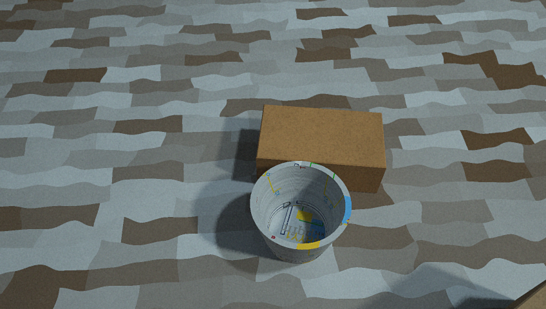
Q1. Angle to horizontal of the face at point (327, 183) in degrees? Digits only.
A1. 79

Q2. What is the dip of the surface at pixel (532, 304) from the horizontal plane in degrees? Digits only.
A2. 0

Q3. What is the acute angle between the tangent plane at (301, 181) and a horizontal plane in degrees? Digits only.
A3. 78

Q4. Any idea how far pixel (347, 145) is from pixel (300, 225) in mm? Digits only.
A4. 68

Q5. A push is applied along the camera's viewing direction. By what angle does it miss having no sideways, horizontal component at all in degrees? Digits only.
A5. 37

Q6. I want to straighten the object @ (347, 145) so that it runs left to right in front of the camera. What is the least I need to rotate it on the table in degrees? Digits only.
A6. 5

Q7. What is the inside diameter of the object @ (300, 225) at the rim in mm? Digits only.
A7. 57

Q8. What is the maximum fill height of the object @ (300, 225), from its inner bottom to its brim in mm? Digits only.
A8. 41

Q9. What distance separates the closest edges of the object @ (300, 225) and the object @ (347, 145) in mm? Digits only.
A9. 10

